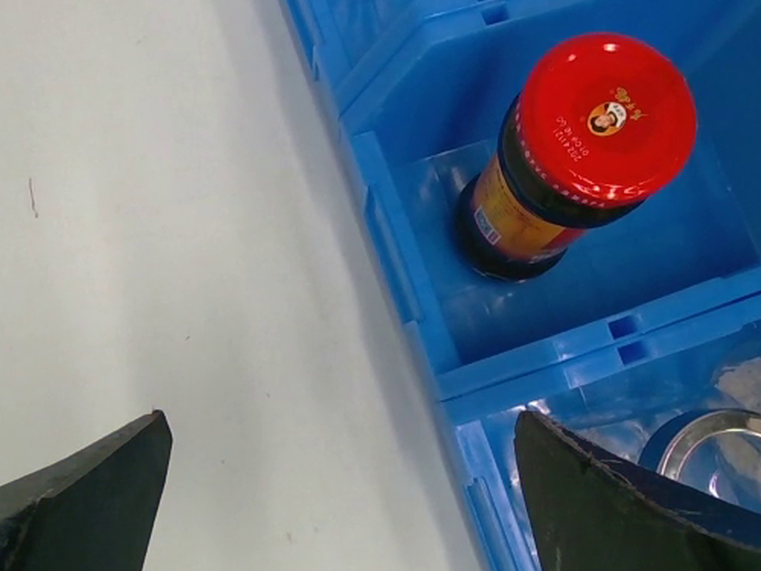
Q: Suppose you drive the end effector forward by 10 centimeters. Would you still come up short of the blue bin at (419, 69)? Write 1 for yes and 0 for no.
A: 1
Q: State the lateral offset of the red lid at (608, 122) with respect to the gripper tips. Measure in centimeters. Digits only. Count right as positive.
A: 9.8
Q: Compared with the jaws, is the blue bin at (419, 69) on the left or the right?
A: right
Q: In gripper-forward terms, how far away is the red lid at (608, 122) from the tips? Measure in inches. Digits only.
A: 4.9
